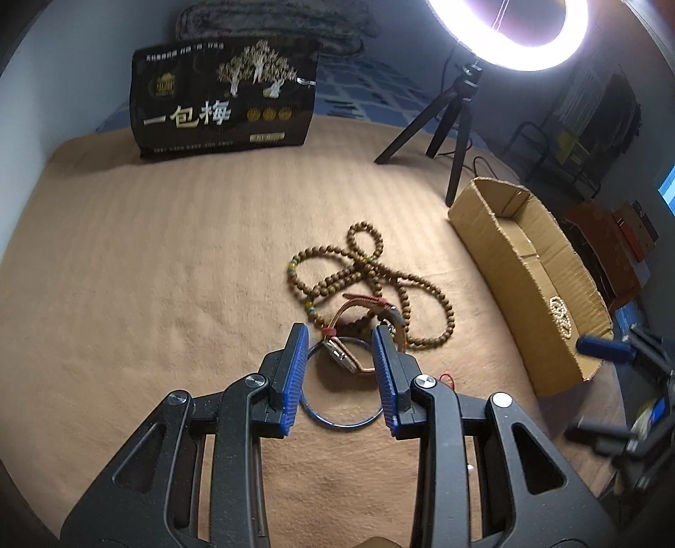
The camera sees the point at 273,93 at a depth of 26 cm.
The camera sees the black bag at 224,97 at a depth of 24 cm.
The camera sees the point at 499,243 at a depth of 22 cm.
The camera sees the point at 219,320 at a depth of 18 cm.
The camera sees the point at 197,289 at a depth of 18 cm.
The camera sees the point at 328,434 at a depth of 15 cm.
